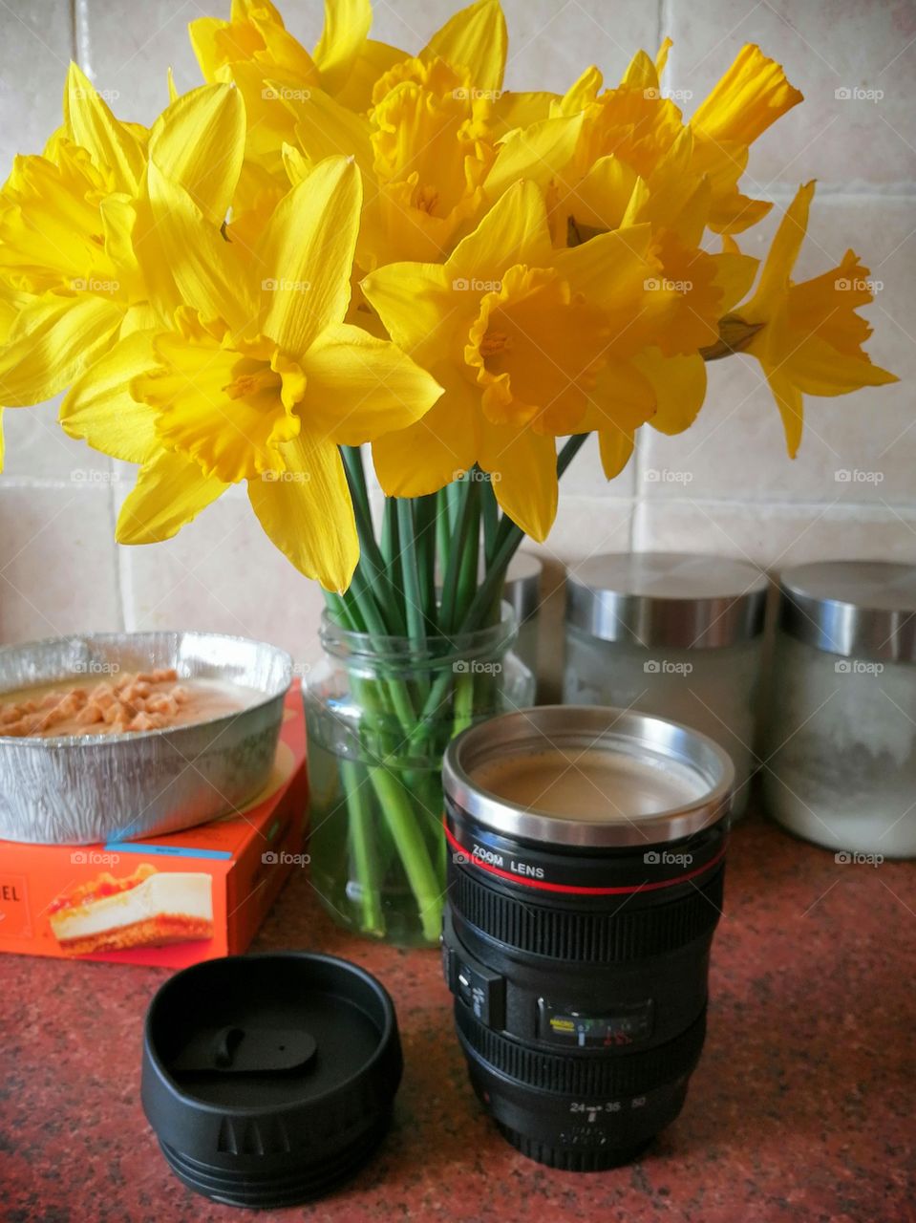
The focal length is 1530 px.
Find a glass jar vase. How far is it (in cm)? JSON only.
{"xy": [394, 767], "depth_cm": 55.1}
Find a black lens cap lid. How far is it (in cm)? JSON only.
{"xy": [270, 1074], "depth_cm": 47.7}
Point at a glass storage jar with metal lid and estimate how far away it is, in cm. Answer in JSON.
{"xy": [671, 642], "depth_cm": 64.3}
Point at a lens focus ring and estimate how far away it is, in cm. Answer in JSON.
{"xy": [585, 924], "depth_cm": 44.1}
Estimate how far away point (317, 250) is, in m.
0.43
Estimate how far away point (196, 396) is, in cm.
42.6
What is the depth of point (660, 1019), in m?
0.46
